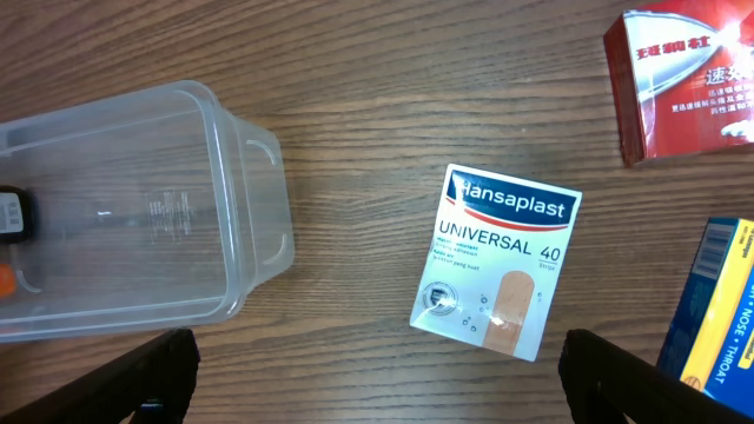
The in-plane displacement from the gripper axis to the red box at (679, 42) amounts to 6.7 inches right and 2.7 inches up.
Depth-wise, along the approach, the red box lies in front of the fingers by 6.3 inches.
